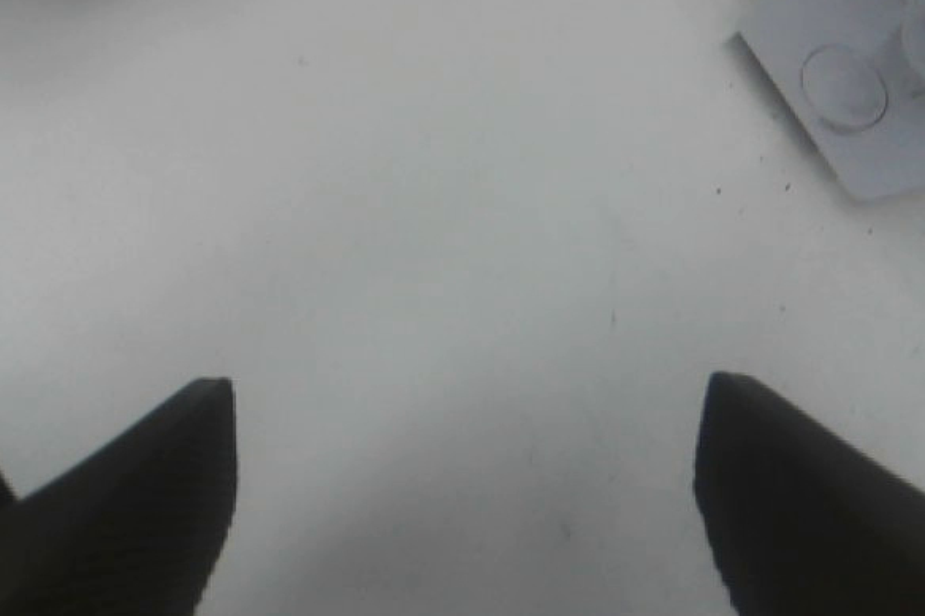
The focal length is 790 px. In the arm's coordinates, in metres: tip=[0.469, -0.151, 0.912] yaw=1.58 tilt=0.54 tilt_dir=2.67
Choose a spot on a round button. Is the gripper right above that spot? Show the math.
Round button: at (845, 89)
Going straight down, the gripper lands at: (330, 367)
Error right in the image: about 0.186 m
Error up in the image: about 0.103 m
Image right, in the arm's axes = (cos(yaw), sin(yaw)) = (cos(1.58), sin(1.58)) = (-0.009, 1.000)
Image up, in the arm's axes = (-sin(yaw), cos(yaw)) = (-1.000, -0.009)
Move = error right * image right + error up * image up = 0.186 * (-0.009, 1.000) + 0.103 * (-1.000, -0.009) = (-0.105, 0.185) m
New position = tip + move = (0.469, -0.151) + (-0.105, 0.185) = (0.364, 0.034) m
Length of the move = sqrt((-0.105)^2 + 0.185^2) = 0.213 m
Lined up (within 0.02 m)? 0.213 >= 0.02, so no
